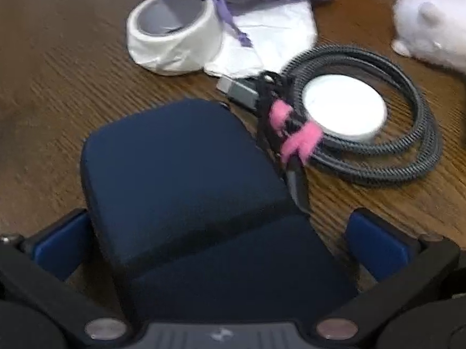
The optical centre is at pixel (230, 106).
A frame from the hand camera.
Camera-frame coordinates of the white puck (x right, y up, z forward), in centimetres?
(6.0, 0.7, 18.4)
